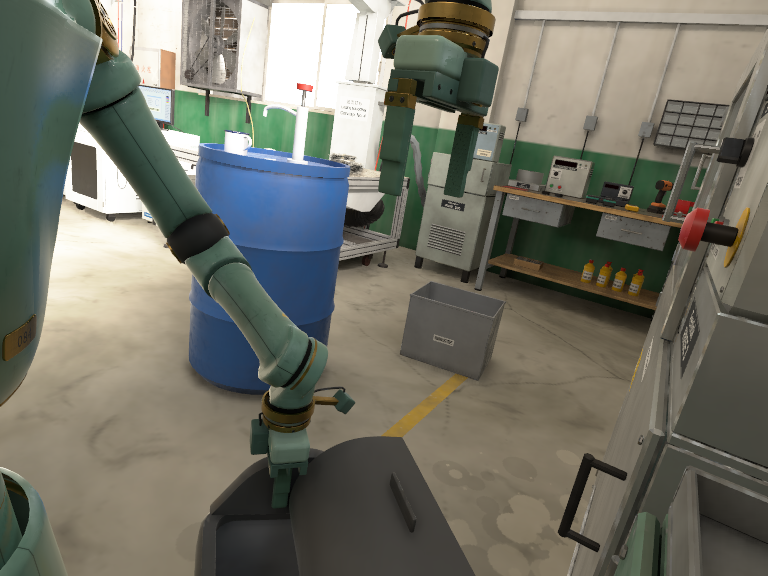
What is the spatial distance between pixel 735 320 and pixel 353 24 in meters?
4.960

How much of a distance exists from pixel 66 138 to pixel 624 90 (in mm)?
3900

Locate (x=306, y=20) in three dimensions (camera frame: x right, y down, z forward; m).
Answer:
(-0.803, -2.771, 4.900)

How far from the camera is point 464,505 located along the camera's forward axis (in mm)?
1411

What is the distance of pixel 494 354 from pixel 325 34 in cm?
386.5

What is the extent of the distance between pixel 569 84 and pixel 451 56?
3823 mm

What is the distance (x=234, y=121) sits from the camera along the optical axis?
220.50 inches

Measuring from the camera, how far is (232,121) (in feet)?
18.430

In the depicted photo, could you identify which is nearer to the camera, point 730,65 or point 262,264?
point 262,264

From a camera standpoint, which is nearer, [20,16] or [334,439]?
[20,16]

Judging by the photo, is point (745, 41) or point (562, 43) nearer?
point (745, 41)

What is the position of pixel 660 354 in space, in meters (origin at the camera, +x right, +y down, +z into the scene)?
(0.381, 0.092, 0.651)

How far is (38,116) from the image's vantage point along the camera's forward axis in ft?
1.282

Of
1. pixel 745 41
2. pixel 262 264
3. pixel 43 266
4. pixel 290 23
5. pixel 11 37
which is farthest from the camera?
pixel 290 23

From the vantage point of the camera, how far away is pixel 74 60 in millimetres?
439

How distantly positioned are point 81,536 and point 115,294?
1.626 m

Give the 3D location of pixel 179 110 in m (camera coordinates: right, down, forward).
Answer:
(-2.624, -2.277, 6.068)

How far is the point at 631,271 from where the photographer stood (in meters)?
3.685

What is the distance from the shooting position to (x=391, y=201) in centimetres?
468.7

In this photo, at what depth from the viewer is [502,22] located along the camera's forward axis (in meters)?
3.759

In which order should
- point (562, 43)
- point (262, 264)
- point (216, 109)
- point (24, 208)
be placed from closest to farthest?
point (24, 208), point (262, 264), point (562, 43), point (216, 109)

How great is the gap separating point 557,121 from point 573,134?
0.167 m

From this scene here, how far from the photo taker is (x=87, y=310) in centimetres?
224.5
